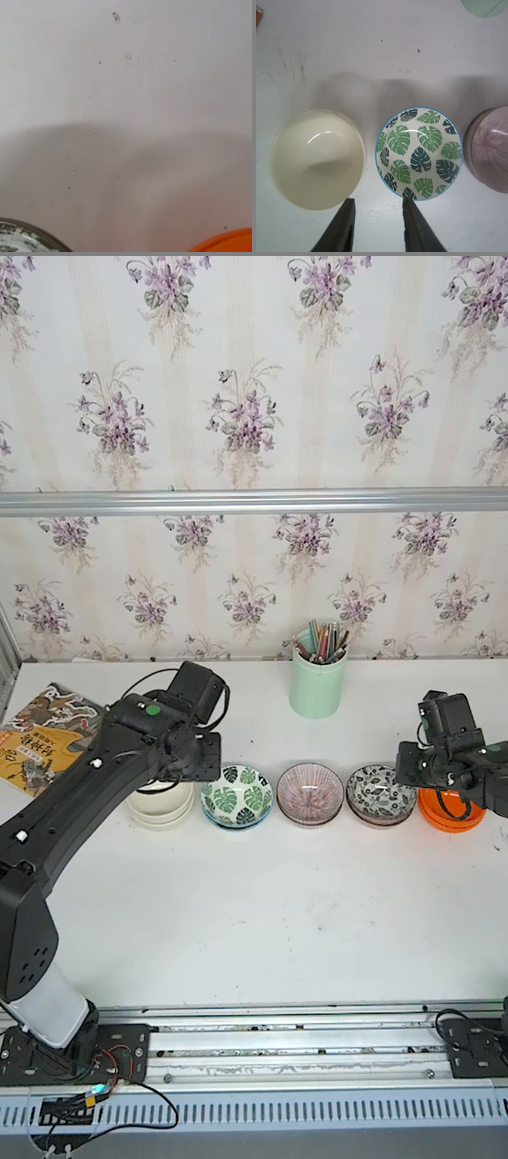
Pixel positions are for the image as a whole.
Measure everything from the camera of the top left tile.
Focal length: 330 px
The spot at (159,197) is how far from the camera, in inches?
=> Approximately 8 in.
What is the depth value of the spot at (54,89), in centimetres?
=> Its depth is about 22 cm.
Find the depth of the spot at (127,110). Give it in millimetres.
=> 221 mm from the camera.
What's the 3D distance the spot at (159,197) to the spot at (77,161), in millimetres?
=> Roughly 54 mm in a straight line.
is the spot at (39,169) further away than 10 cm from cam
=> Yes
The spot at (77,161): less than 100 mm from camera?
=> No
